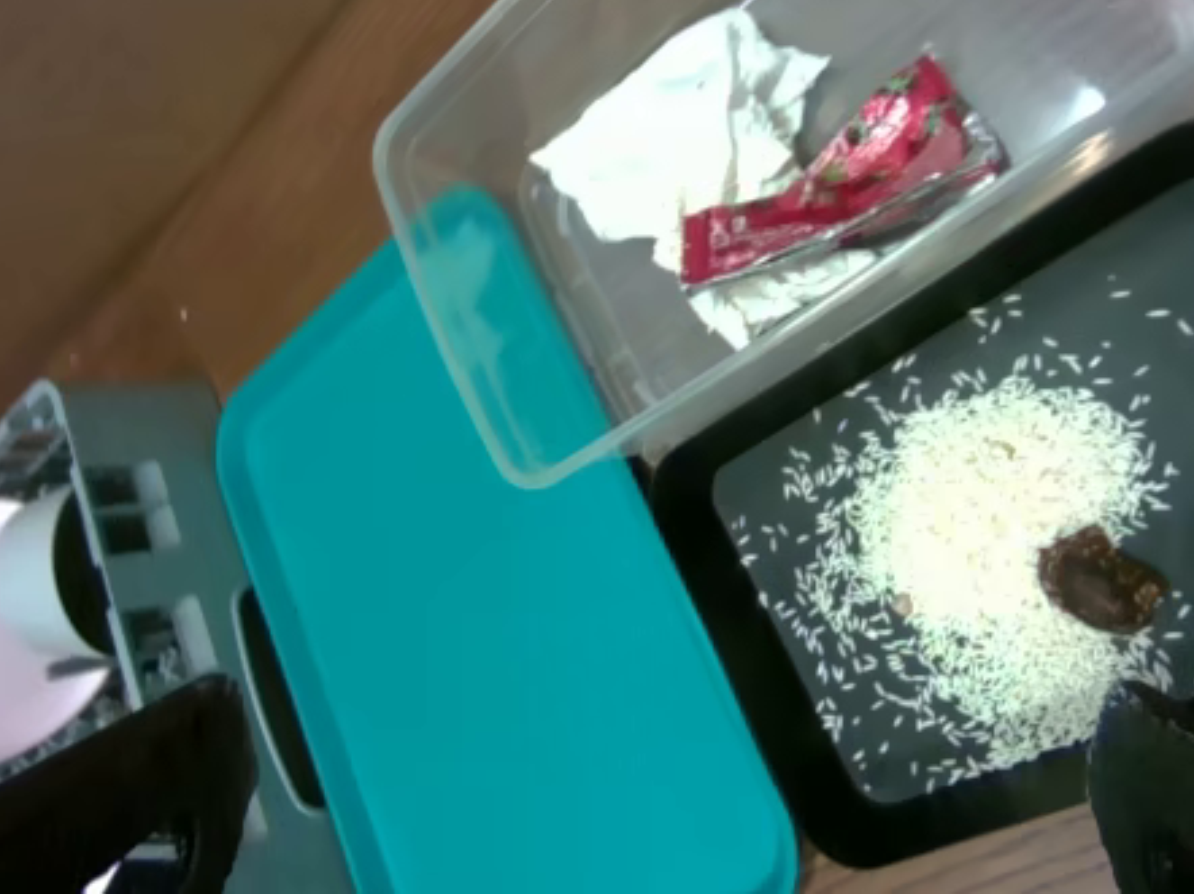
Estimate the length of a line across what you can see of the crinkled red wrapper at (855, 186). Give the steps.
True size ≈ 12.0 cm
Endpoints: (715, 282), (970, 109)
Apparent size = √((970 - 715)² + (282 - 109)²) = 308 px
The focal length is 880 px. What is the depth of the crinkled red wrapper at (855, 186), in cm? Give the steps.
Depth = focal length × true size / apparent size = 880 × 12.0 / 308 = 34.3 cm
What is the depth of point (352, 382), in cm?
55.3
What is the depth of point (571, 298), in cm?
46.0
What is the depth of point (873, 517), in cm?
37.7
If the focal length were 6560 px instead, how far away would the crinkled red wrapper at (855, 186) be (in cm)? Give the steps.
Depth = focal length × true size / apparent size = 6560 × 12.0 / 308 = 255.6 cm
